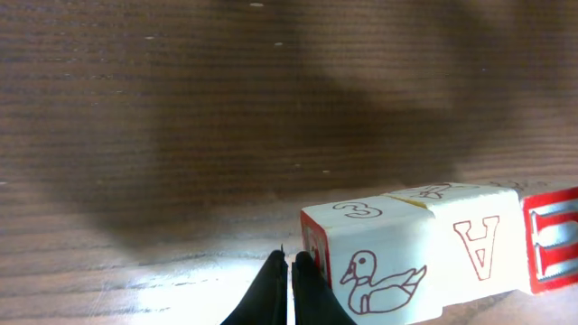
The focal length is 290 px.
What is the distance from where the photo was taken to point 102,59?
0.356 ft

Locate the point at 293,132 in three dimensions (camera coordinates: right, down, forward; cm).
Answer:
(0.1, -1.4, 12.9)

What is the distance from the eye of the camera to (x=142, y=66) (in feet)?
0.367

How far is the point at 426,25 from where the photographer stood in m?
0.141

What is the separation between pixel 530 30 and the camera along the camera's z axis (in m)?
0.156

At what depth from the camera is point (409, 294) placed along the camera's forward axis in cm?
8.2

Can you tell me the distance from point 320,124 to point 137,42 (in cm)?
8.0

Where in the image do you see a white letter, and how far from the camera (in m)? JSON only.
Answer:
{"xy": [552, 236], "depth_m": 0.093}

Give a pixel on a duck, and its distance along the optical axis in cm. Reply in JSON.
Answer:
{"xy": [372, 264], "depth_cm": 7.9}

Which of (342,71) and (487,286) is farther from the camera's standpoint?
(342,71)

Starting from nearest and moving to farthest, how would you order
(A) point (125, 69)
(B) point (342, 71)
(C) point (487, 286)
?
(C) point (487, 286)
(A) point (125, 69)
(B) point (342, 71)

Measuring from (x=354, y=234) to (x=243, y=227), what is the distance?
6.1 centimetres

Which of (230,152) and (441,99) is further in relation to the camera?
(441,99)

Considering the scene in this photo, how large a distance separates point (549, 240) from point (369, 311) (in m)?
0.064

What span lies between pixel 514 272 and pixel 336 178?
0.235ft

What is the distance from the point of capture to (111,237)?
0.114 metres

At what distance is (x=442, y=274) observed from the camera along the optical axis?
85 millimetres

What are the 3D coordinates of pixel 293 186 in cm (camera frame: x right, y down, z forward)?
(0.1, 1.0, 13.1)

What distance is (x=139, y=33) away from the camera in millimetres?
111
